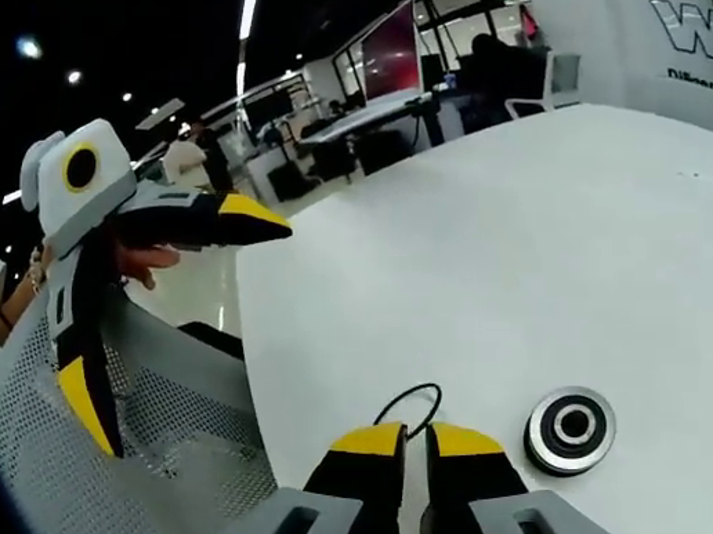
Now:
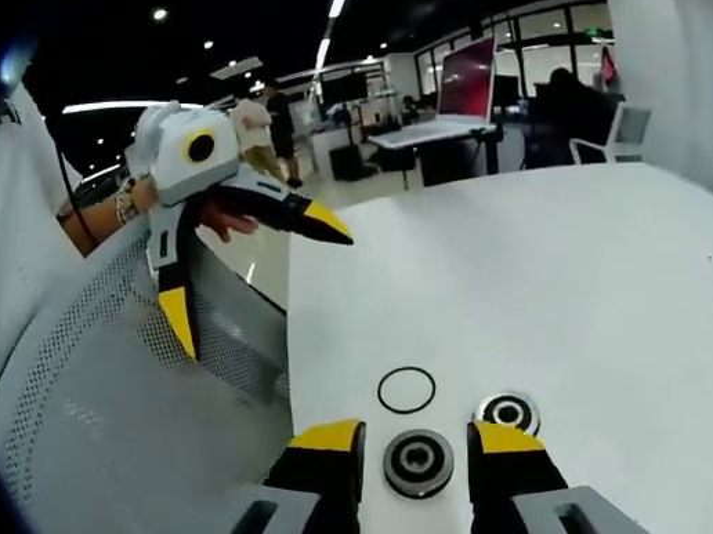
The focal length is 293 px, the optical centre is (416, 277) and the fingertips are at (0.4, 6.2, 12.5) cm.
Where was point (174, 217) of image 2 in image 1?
[70, 268]
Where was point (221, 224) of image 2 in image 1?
[139, 266]
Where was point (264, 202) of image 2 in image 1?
[171, 216]
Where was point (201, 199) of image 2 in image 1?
[103, 239]
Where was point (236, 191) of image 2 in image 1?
[138, 213]
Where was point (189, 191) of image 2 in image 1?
[83, 230]
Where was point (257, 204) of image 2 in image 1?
[166, 223]
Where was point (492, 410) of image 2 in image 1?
[550, 421]
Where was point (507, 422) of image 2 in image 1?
[573, 434]
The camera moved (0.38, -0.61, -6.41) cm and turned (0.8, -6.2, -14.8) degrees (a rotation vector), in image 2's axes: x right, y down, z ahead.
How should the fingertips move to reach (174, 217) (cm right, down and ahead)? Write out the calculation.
Same point in image 1: (70, 268)
Lens distortion: too large to triangulate
Depth ≈ 15.9 cm
Right of the camera ≈ -18.0 cm
Down from the camera ≈ -4.5 cm
Offset = (right, down, depth) - fingertips = (-18.0, -4.5, 15.9) - (0.4, 6.2, 12.5) = (-18.4, -10.7, 3.4) cm
Between the fingers? no
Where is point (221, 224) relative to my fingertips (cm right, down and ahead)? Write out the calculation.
Same point in image 1: (139, 266)
Lens distortion: too large to triangulate
Depth ≈ 22.9 cm
Right of the camera ≈ -18.4 cm
Down from the camera ≈ -5.1 cm
Offset = (right, down, depth) - fingertips = (-18.4, -5.1, 22.9) - (0.4, 6.2, 12.5) = (-18.8, -11.3, 10.4) cm
Between the fingers? no
